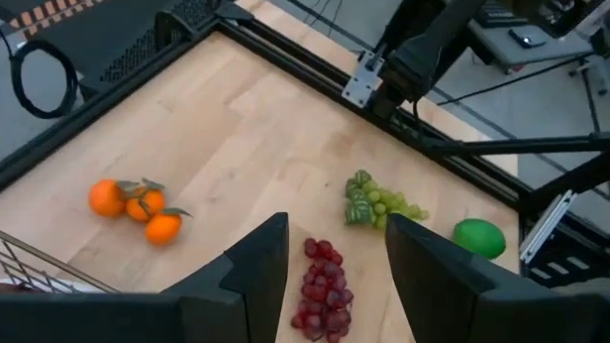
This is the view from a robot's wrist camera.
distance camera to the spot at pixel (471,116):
2.361m
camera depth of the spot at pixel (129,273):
0.369m
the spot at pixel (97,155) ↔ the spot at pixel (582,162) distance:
3.270m
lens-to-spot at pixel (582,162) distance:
2.528m
